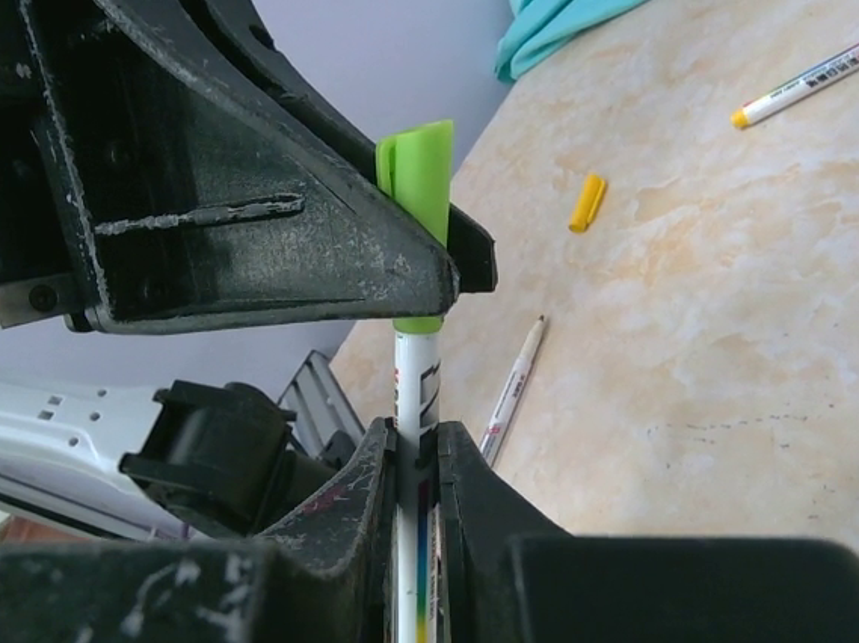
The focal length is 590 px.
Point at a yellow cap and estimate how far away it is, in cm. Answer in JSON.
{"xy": [595, 186], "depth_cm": 39.2}
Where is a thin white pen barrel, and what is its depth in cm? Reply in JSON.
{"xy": [417, 349], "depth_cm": 12.3}
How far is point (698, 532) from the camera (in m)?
0.229
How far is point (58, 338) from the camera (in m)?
0.614
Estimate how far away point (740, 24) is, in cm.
36.6
